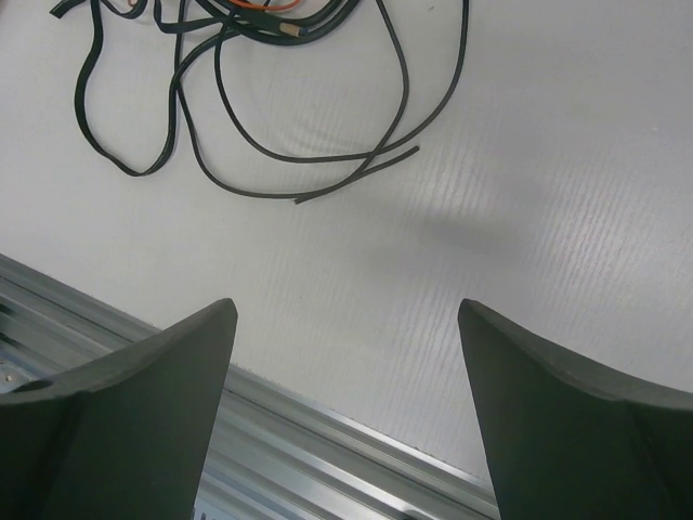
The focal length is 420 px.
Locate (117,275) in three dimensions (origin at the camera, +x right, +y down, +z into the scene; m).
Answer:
(-0.193, 0.015, 0.343)

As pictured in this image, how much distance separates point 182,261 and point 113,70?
0.501 feet

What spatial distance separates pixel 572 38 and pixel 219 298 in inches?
10.84

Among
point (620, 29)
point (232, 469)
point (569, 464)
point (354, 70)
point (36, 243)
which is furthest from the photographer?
point (36, 243)

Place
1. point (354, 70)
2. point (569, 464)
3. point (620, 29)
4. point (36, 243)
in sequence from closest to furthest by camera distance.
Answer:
point (569, 464)
point (620, 29)
point (354, 70)
point (36, 243)

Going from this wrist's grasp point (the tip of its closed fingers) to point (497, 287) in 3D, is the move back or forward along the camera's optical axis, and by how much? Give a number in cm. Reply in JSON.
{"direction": "forward", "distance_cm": 9.7}

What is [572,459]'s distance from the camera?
0.074 meters

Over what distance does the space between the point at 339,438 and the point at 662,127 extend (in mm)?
271

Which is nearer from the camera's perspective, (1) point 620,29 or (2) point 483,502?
(1) point 620,29

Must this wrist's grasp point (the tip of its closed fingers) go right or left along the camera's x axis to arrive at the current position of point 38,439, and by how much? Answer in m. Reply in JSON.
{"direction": "left", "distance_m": 0.041}

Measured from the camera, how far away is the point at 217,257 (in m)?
0.310

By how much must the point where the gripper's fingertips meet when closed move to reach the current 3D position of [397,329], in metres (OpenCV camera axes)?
(0.032, 0.029, 0.123)

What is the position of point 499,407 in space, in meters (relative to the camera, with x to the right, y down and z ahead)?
(0.039, 0.040, 0.110)

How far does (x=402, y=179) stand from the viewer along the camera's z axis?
0.849ft

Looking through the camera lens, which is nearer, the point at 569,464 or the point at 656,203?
the point at 569,464

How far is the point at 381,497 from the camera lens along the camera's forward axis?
294 millimetres

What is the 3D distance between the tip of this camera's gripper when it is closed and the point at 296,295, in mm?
149

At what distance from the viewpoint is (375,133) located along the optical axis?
0.262 meters

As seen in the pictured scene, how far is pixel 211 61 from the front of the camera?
0.954 feet

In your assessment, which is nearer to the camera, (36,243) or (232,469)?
(232,469)

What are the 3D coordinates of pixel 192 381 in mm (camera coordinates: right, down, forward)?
(-42, 33, 109)

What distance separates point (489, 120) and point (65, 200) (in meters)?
0.338

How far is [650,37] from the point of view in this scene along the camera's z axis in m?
0.206

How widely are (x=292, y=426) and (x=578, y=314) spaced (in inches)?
8.29

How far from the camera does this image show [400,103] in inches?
10.07

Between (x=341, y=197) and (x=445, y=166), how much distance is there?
0.225 ft

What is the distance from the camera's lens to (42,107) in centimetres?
34.0
